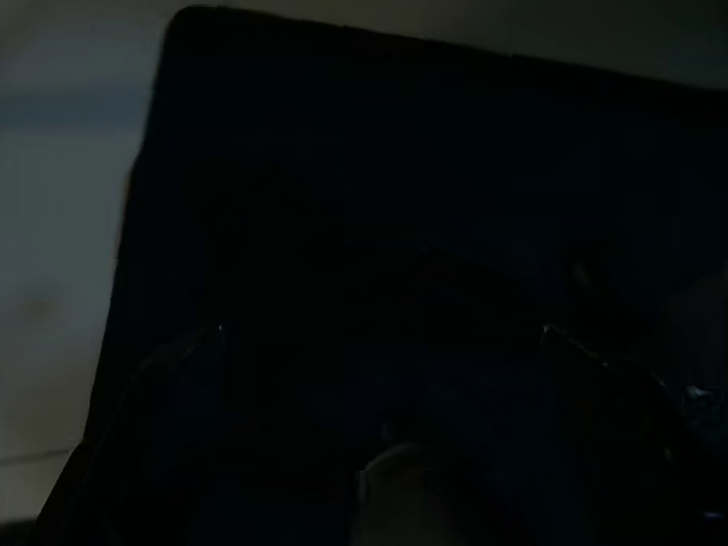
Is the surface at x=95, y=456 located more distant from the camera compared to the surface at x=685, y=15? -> no
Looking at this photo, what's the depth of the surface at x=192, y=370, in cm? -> It's roughly 9 cm from the lens.
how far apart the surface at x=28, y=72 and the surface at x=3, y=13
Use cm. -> Roughly 10 cm.
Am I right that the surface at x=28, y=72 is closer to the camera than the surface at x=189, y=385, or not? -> no
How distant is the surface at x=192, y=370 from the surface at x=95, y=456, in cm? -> ~2 cm
